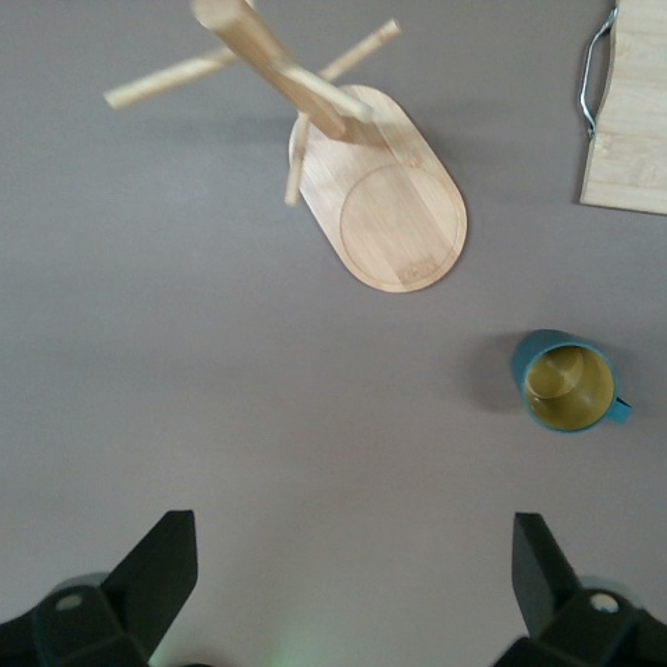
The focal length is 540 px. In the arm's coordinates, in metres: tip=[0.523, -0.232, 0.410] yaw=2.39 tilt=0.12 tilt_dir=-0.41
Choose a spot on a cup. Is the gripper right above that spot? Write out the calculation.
Cup: at (567, 381)
Going straight down, the gripper lands at: (423, 347)
Error right in the picture ≈ 0.149 m
Error up in the picture ≈ -0.035 m
Picture right, in the arm's axes = (cos(yaw), sin(yaw)) = (cos(2.39), sin(2.39)) = (-0.731, 0.683)
Picture up, in the arm's axes = (-sin(yaw), cos(yaw)) = (-0.683, -0.731)
Move = error right × picture right + error up × picture up = 0.149 × (-0.731, 0.683) + (-0.035) × (-0.683, -0.731) = (-0.085, 0.127) m
New position = tip + move = (0.523, -0.232) + (-0.085, 0.127) = (0.438, -0.105) m
Length of the move = √((-0.085)² + 0.127²) = 0.153 m
Lined up (within 0.02 m)? 0.153 ≥ 0.02, so no
